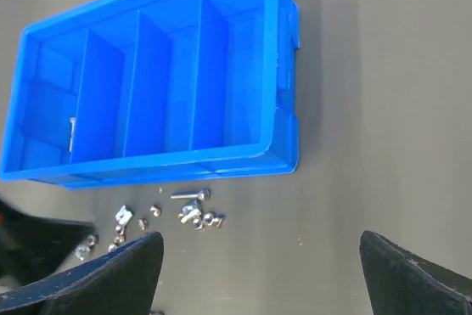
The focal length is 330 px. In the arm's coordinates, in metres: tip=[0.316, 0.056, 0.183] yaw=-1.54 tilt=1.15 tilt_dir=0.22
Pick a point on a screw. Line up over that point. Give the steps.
Screw: pixel (204, 194)
Spot straight below the gripper: (337, 257)
Offset right in the picture ≈ -0.141 m
Offset up in the picture ≈ 0.069 m
Picture right, in the arm's axes = (cos(yaw), sin(yaw)) = (cos(-1.54), sin(-1.54)) = (0.031, -1.000)
Picture up, in the arm's axes = (-sin(yaw), cos(yaw)) = (1.000, 0.031)
Move = offset right · picture right + offset up · picture up = -0.141 · (0.031, -1.000) + 0.069 · (1.000, 0.031) = (0.065, 0.143) m
Target = tip + move = (0.316, 0.056) + (0.065, 0.143) = (0.381, 0.199) m
Length of the move = √(0.065² + 0.143²) = 0.157 m
Lined up already (within 0.02 m)? 0.157 ≥ 0.02, so no
